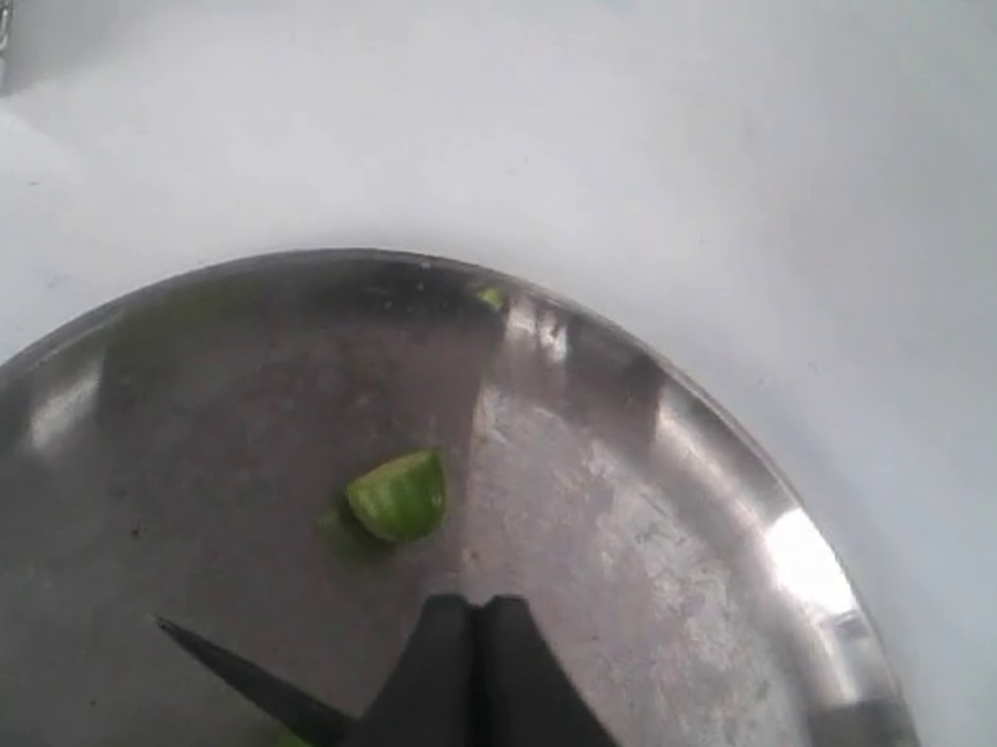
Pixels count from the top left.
| the green vegetable near (399, 500) depth | 21 centimeters |
| the blade near (319, 725)–the green vegetable near (399, 500) distance | 5 centimeters |
| width of the green vegetable near (399, 500) in scene | 2 centimeters |
